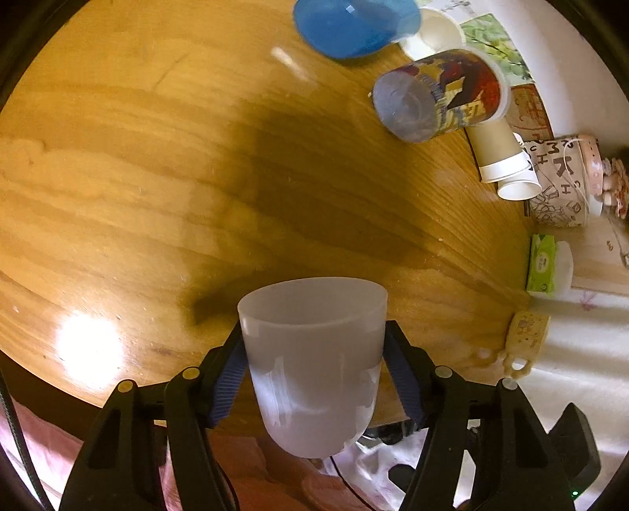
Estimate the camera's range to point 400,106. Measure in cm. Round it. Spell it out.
Thirteen centimetres.
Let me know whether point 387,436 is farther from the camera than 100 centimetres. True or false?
False.
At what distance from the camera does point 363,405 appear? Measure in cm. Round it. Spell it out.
Nine centimetres.
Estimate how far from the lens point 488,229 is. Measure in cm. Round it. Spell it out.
Twenty-five centimetres.
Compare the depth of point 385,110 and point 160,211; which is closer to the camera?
Point 160,211.
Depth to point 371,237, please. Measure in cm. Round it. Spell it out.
Sixteen centimetres.
